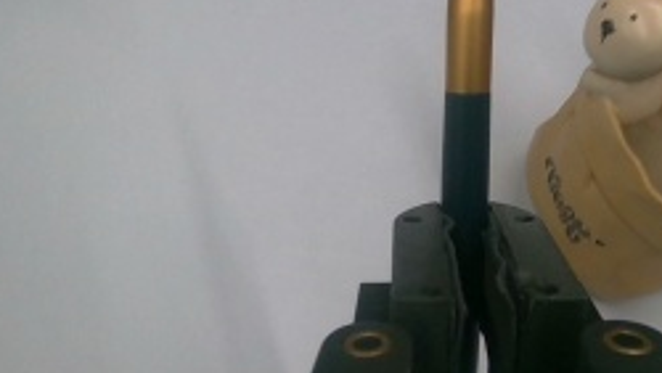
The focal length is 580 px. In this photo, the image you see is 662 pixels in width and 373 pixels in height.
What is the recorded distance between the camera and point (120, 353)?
217mm

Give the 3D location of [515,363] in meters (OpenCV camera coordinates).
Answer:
(0.024, 0.023, 0.071)

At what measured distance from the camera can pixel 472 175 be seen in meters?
0.092

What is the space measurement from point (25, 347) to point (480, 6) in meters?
0.205

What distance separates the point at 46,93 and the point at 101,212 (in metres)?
0.063

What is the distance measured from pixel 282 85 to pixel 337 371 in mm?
210

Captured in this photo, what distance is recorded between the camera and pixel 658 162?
0.728 feet

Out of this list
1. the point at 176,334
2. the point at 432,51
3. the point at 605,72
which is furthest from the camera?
the point at 432,51

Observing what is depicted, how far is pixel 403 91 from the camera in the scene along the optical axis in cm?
25.8

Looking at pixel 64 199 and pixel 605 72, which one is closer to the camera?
pixel 605 72

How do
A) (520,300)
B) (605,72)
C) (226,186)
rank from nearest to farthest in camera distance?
1. (520,300)
2. (605,72)
3. (226,186)

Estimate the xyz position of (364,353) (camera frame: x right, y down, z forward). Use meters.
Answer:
(0.004, 0.019, 0.067)

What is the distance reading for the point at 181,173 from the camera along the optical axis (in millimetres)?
247

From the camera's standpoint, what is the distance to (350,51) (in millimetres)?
269

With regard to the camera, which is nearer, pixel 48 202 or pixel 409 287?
pixel 409 287

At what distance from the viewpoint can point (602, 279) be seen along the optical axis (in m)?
0.193

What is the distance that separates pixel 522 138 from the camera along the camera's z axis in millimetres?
245

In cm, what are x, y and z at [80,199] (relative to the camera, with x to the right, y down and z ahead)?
(-9.7, 0.6, 24.4)

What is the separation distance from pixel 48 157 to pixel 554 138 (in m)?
0.200

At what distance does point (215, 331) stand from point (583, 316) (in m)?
0.171

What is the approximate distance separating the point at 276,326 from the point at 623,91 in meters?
0.144

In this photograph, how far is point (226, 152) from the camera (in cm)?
25.0
